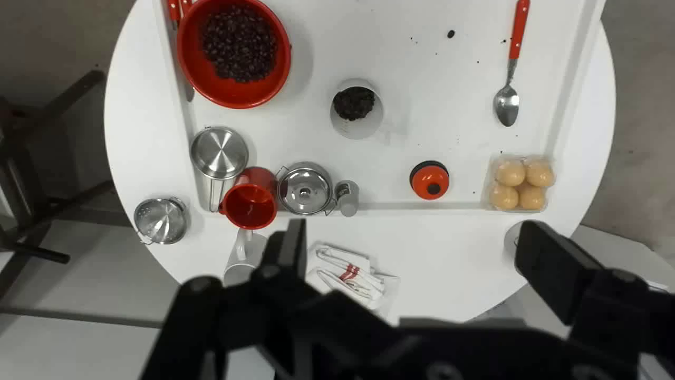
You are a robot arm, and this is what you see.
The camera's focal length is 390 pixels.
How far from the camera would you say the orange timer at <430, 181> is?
Approximately 68.5 cm
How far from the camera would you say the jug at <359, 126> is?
Approximately 67.2 cm
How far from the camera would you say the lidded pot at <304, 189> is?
Approximately 69.2 cm
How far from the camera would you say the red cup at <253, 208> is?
Approximately 71.4 cm
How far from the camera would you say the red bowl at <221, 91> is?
Approximately 62.6 cm
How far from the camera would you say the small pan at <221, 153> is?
Approximately 69.3 cm
